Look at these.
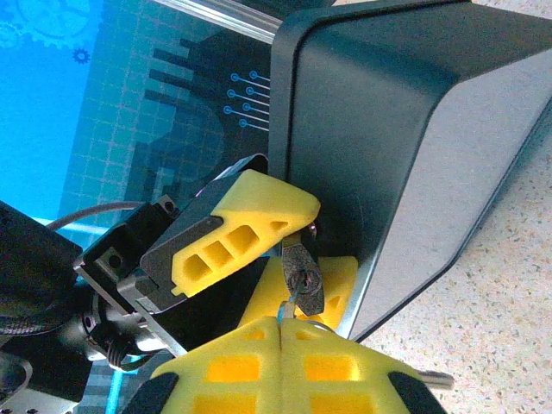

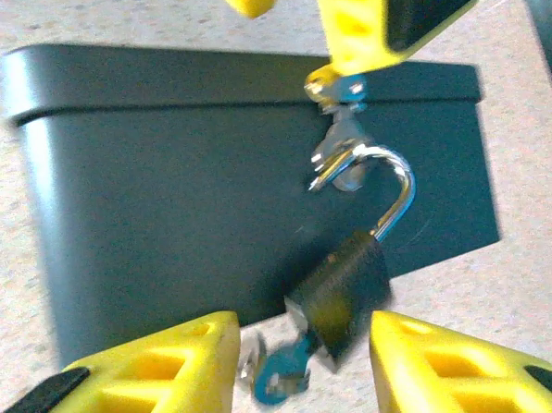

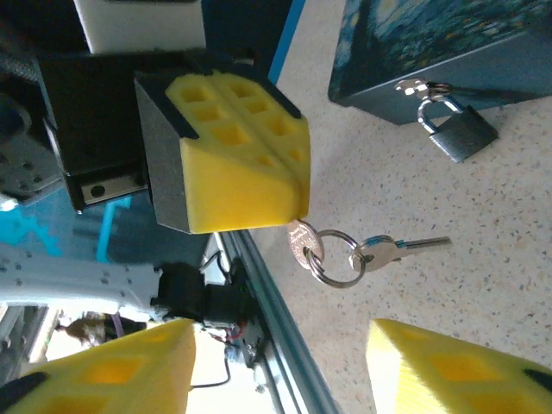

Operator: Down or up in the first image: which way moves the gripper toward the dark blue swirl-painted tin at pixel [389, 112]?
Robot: Up
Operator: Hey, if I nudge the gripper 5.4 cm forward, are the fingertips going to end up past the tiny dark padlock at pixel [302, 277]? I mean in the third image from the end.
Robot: Yes
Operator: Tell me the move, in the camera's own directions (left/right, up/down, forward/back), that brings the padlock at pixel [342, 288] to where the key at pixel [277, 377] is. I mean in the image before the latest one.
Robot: Left 1.7 cm, down 2.2 cm, back 0.4 cm
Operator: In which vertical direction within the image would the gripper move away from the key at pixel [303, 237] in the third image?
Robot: Down
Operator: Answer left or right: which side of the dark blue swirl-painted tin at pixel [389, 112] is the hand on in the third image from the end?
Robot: Left
